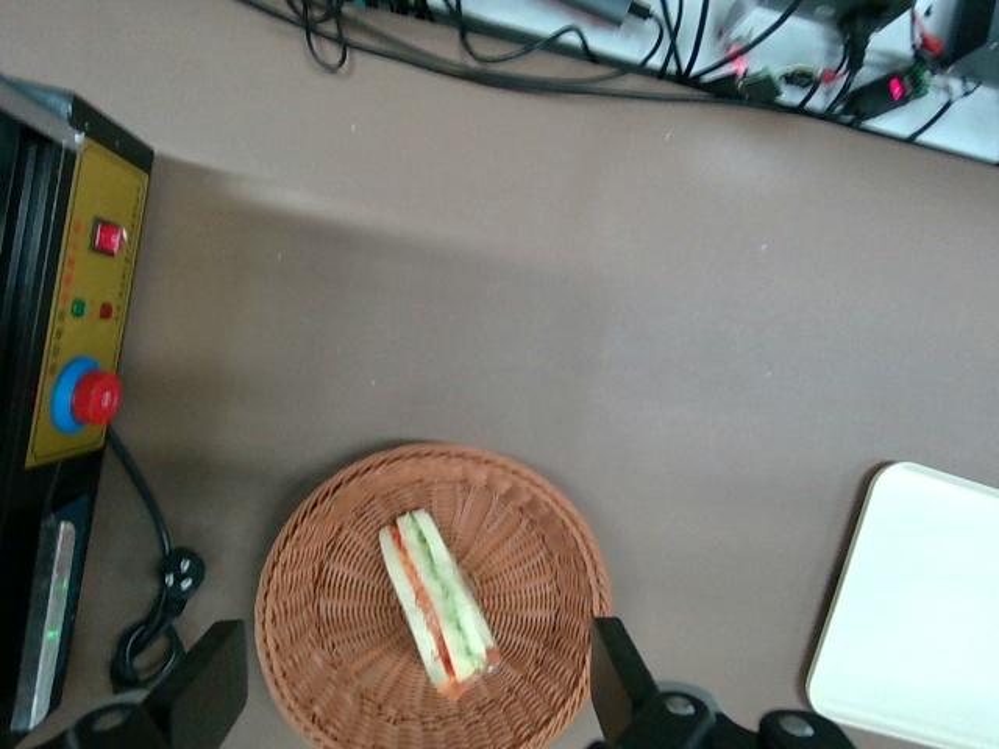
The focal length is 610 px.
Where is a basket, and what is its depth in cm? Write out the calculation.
Position in the image: (328, 626)
Edge pixels: (258, 596), (609, 596)
Apparent span = 609 - 258 = 351 px
Actual span ≈ 29.0 cm
Distance from the camera = focal length · actual span / apparent span = 610 · 29.0 / 351 = 50.4 cm
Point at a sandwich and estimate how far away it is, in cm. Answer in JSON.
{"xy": [439, 607], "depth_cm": 46.8}
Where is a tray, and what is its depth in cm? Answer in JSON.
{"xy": [920, 609], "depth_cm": 60.0}
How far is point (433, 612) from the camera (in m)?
0.467
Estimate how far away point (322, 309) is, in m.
0.539
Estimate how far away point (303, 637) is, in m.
0.518
